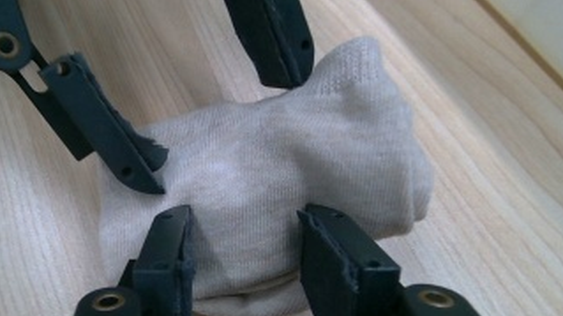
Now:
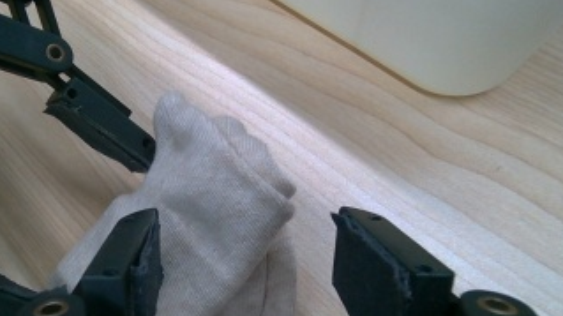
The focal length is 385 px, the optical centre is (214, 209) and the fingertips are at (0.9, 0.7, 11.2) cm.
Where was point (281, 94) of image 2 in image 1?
[418, 48]
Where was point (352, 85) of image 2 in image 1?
[497, 65]
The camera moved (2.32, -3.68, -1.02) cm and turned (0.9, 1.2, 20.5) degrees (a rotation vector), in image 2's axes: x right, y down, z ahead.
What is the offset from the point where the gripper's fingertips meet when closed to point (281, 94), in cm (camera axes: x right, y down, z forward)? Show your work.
Same point in image 1: (418, 48)
Lens distortion: small
With the camera's turn undone = (418, 48) rotated by (-0.9, -1.2, -20.5) degrees = (340, -2)
Shift in y = -2 - 94 = -96 px
Pixels from centre = -2 - 209 = -211 px
Depth = (focal length × move down - pixels from centre × move ahead) / shift = (385 × (-3.68) - (-211) × (-1.02)) / (-96) = (-1416.8 - 215.22) / (-96) = -1632.02 / (-96) = 17.0 cm
Right of the camera = (x - centre x) × depth / focal length = (281 - 214) × 17.0 / 385 = 3.0 cm
Down from the camera = (y - centre y) × depth / focal length = (94 - 209) × 17.0 / 385 = -5.1 cm
From the fingertips = (right, down, depth) - fingertips = (3.0, -5.1, 17.0) - (0.9, 0.7, 11.2) = (2.1, -5.8, 5.8) cm
Between the fingers? no
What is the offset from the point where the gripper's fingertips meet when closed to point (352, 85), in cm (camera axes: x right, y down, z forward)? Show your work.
Same point in image 1: (497, 65)
Lens distortion: small
With the camera's turn undone = (497, 65) rotated by (-0.9, -1.2, -20.5) degrees = (417, -13)
Shift in y = -13 - 85 = -98 px
Pixels from centre = -13 - 209 = -222 px
Depth = (focal length × move down - pixels from centre × move ahead) / shift = (385 × (-3.68) - (-222) × (-1.02)) / (-98) = (-1416.8 - 226.44) / (-98) = -1643.24 / (-98) = 16.8 cm
Right of the camera = (x - centre x) × depth / focal length = (352 - 214) × 16.8 / 385 = 6.0 cm
Down from the camera = (y - centre y) × depth / focal length = (85 - 209) × 16.8 / 385 = -5.4 cm
From the fingertips = (right, down, depth) - fingertips = (6.0, -5.4, 16.8) - (0.9, 0.7, 11.2) = (5.1, -6.1, 5.6) cm
Between the fingers? no
